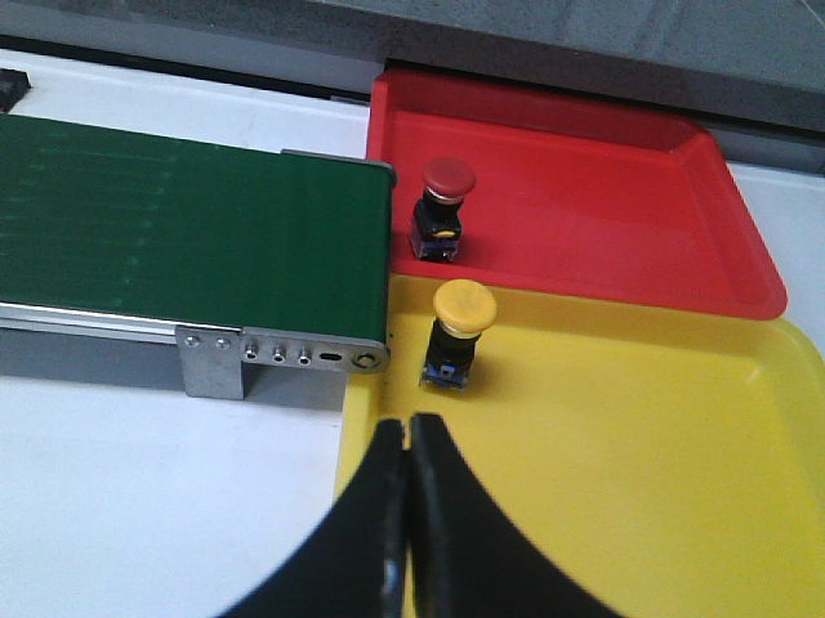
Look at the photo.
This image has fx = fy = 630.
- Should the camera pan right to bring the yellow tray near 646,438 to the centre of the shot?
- yes
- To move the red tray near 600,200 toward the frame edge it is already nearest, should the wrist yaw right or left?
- left
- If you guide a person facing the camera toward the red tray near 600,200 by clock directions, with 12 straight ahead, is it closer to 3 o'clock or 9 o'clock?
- 9 o'clock
